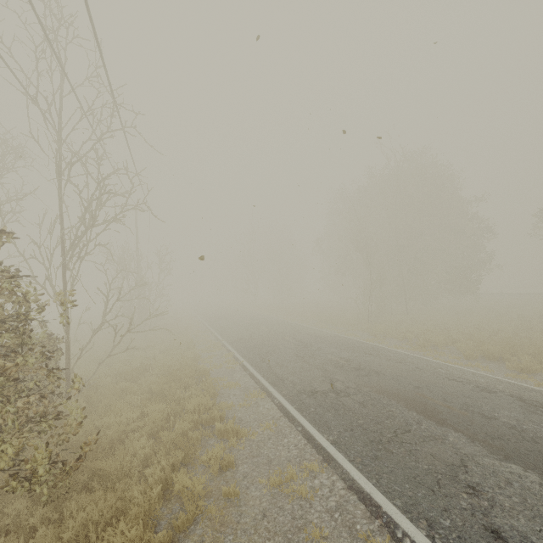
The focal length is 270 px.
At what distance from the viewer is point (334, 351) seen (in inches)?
526

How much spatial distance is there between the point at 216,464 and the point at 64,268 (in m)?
8.03

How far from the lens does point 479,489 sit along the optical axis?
175 inches

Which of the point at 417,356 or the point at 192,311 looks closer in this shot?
the point at 417,356

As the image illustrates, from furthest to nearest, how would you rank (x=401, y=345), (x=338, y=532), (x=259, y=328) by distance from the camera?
(x=259, y=328) > (x=401, y=345) > (x=338, y=532)

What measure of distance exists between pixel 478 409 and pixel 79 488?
9.19m

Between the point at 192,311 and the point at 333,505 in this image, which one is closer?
the point at 333,505

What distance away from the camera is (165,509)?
15.6 ft

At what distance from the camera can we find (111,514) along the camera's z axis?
431cm

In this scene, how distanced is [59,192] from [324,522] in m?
11.6

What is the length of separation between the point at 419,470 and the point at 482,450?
1.51 meters

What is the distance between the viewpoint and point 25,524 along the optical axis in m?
4.38

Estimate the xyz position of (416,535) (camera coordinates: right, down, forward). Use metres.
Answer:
(2.03, 3.71, 3.81)

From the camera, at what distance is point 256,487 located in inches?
201

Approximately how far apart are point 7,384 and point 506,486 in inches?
333

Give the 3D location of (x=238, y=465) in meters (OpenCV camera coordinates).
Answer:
(-0.69, 4.11, 5.75)

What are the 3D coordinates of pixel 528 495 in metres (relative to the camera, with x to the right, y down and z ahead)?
(4.01, 3.51, 4.25)

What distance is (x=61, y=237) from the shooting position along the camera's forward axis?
927 centimetres

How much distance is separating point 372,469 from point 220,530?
9.41 ft

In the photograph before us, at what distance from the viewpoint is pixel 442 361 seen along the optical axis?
11859mm

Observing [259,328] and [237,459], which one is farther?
[259,328]

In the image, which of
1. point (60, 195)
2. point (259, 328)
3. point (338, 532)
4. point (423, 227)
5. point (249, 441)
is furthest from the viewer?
point (423, 227)

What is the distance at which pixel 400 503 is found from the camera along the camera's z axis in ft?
14.3
